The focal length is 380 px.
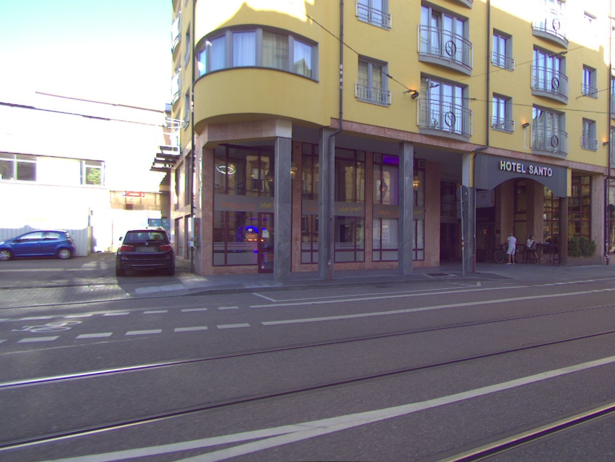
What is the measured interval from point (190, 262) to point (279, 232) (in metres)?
4.70

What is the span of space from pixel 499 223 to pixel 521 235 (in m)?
2.19

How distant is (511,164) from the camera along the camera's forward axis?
1691cm

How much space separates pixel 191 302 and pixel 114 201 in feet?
75.8

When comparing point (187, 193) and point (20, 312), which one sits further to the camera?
point (187, 193)

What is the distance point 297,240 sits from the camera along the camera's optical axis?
15402mm

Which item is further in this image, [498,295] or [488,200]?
[488,200]

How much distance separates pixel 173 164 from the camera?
2121cm

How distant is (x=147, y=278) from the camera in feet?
41.9

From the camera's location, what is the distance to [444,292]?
1003cm

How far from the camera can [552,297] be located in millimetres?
8944

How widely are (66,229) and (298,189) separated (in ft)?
47.5

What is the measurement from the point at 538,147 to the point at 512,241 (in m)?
5.34

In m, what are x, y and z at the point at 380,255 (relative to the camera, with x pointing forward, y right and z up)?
(17.22, 3.36, -1.11)

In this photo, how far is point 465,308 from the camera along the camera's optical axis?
7.72 meters

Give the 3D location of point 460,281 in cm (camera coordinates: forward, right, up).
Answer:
(1293, 536, -170)

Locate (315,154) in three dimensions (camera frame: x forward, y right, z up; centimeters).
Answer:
(1581, 36, 306)

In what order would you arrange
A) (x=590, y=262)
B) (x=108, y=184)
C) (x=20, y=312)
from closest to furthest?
(x=20, y=312), (x=590, y=262), (x=108, y=184)

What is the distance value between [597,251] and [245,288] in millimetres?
20258

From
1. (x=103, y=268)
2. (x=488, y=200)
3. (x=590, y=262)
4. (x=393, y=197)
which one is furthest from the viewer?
(x=488, y=200)

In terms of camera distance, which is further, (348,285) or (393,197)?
(393,197)

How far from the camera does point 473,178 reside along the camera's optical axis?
1592cm

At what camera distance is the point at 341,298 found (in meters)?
9.34
